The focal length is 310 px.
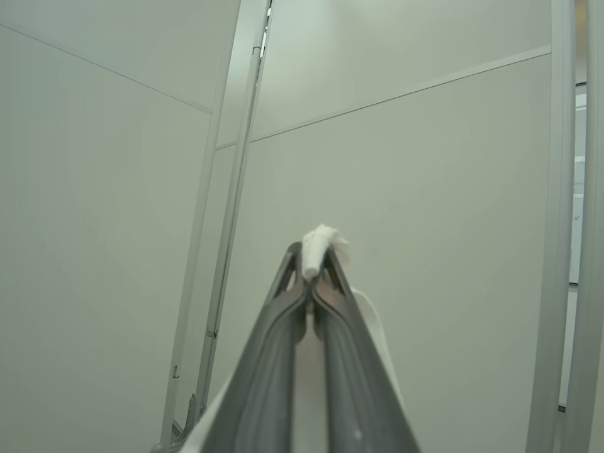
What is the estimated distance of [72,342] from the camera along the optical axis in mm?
705

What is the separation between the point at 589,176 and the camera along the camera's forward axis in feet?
1.40

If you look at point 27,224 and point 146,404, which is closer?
point 27,224

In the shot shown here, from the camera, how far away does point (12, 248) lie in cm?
62.1

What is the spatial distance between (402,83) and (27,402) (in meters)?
1.07

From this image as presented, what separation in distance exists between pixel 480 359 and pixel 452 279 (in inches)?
5.33

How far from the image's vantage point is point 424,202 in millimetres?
616

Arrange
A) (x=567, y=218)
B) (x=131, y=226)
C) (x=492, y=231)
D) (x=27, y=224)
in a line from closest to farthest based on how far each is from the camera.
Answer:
(x=567, y=218)
(x=492, y=231)
(x=27, y=224)
(x=131, y=226)

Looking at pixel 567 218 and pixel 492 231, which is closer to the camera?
pixel 567 218

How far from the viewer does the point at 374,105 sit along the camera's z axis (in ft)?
2.33

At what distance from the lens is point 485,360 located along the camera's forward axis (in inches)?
19.86

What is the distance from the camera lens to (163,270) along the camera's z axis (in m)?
0.85

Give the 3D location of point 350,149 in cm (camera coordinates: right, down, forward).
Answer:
(11.5, -18.1, 73.1)

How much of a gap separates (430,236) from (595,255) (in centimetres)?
24.2

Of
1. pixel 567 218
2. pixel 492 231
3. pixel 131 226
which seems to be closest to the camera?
pixel 567 218

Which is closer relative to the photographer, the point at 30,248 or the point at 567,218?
the point at 567,218

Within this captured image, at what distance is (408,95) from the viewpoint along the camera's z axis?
66.5 cm

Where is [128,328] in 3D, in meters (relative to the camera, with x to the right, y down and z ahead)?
(-0.446, 0.263, 0.792)

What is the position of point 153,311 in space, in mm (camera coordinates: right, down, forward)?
(-400, 230, 834)

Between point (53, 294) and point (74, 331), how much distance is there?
0.10 meters

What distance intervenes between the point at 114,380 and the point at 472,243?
884 mm

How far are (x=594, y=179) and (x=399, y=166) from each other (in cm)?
31.5

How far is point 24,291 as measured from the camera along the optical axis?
25.17 inches
